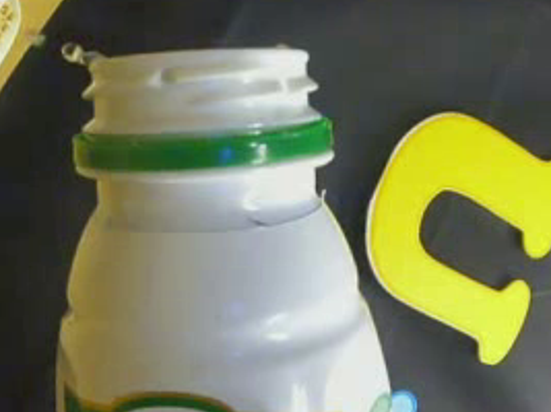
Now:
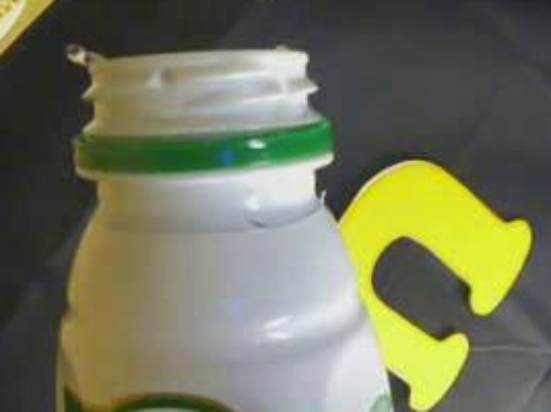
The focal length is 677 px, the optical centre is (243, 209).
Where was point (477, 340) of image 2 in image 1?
[538, 285]
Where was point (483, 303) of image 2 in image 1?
[538, 246]
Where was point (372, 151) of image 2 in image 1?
[399, 107]
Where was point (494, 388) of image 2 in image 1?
out of view
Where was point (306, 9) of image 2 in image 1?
out of view
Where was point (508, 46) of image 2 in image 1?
out of view
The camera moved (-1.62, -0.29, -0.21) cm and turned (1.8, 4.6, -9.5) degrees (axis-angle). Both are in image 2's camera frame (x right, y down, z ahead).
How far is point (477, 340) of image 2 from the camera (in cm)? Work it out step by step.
Match in image 1: (538, 285)
Lens distortion: too large to triangulate
Estimated depth ≈ 98.7 cm
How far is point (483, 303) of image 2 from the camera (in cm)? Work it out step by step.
Match in image 1: (538, 246)
Lens distortion: too large to triangulate
Estimated depth ≈ 99.7 cm
